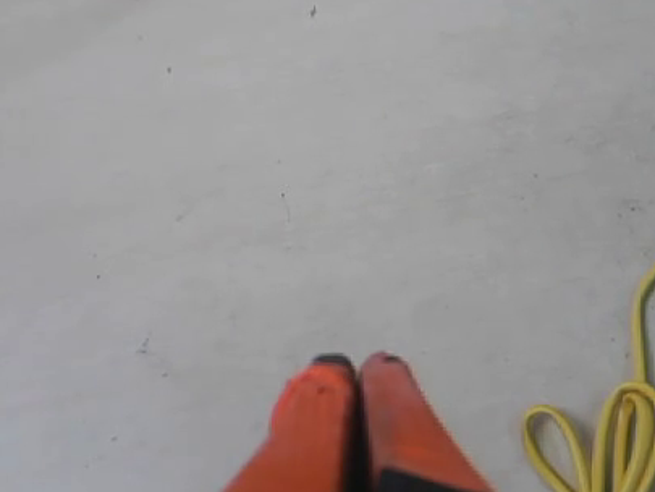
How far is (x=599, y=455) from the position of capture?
0.319 meters

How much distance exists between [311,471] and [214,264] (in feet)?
0.966

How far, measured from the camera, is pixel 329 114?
1.328 feet

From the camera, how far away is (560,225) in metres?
0.375

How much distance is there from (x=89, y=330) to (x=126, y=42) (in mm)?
160

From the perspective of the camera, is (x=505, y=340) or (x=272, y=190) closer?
(x=505, y=340)

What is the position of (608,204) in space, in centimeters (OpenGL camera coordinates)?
(13.5, 2.0, -37.8)

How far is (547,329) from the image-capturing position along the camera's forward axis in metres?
0.356

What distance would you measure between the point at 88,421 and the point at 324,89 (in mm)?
195

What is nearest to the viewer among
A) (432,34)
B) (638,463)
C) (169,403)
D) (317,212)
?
(638,463)

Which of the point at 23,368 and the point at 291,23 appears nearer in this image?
the point at 23,368

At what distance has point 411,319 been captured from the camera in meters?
0.360

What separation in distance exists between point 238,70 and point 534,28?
161 millimetres

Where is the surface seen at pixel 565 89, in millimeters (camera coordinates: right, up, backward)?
(123, 81, -405)

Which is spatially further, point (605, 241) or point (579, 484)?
point (605, 241)

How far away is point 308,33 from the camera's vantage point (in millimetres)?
426

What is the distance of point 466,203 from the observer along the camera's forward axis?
382 mm

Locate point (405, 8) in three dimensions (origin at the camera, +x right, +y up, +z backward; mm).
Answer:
(43, 130, -430)

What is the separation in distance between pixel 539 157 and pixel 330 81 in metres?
0.114

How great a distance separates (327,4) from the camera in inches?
17.03

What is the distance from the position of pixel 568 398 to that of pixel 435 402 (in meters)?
0.057

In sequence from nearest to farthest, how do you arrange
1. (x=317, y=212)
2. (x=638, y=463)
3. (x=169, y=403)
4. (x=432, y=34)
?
(x=638, y=463), (x=169, y=403), (x=317, y=212), (x=432, y=34)

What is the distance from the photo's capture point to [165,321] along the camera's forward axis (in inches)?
14.33
